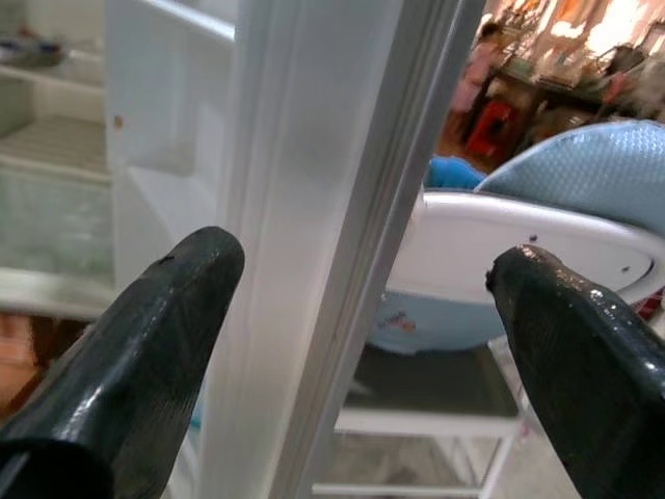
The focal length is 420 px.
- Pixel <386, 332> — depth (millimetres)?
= 612
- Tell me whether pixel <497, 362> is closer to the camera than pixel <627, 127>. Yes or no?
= No.
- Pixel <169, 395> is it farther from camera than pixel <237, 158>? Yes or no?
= No.
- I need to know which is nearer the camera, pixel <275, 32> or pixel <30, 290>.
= pixel <275, 32>
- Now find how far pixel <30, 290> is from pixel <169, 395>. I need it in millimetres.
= 968
